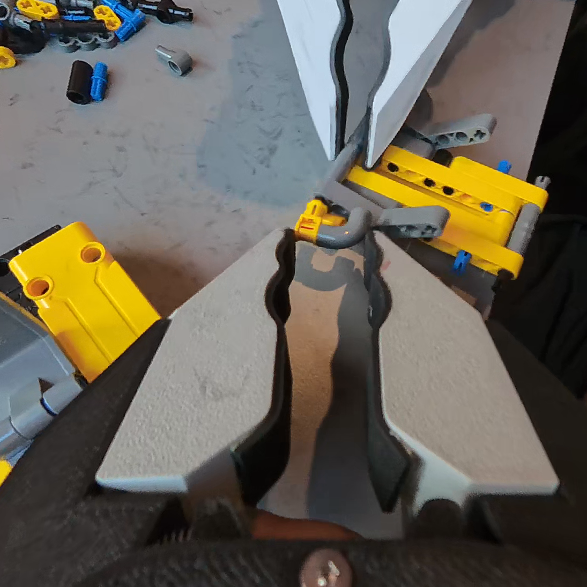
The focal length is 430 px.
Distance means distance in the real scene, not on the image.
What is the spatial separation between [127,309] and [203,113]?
0.10 m

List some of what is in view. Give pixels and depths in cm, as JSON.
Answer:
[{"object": "table", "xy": [150, 151], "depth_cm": 18.1}]

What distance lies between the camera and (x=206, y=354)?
88 millimetres

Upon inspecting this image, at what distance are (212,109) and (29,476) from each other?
16.1 cm

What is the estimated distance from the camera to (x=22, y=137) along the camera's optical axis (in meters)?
0.18

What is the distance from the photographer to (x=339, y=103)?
15.2 cm

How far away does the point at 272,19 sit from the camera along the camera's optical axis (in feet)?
0.68

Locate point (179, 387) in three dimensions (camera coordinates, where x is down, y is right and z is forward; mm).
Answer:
(17, -20, 82)

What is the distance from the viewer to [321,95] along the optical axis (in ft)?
0.50

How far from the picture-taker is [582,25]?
1.474 feet

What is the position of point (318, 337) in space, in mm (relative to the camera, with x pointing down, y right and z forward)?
(16, 10, 161)

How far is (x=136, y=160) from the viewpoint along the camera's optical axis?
180 millimetres

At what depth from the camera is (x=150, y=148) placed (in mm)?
182
